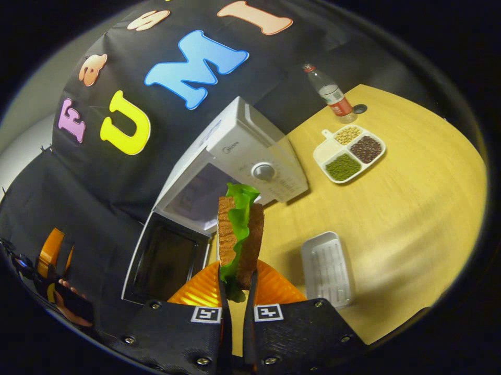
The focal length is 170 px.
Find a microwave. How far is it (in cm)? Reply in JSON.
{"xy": [239, 152], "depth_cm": 29.9}
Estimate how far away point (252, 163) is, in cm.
31.7
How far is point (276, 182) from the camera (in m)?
0.352
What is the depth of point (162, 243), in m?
0.468
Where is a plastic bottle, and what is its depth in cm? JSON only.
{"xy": [325, 86], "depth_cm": 29.1}
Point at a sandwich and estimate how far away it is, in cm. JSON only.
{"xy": [239, 211], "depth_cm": 11.8}
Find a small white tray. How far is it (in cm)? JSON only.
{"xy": [327, 275], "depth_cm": 22.6}
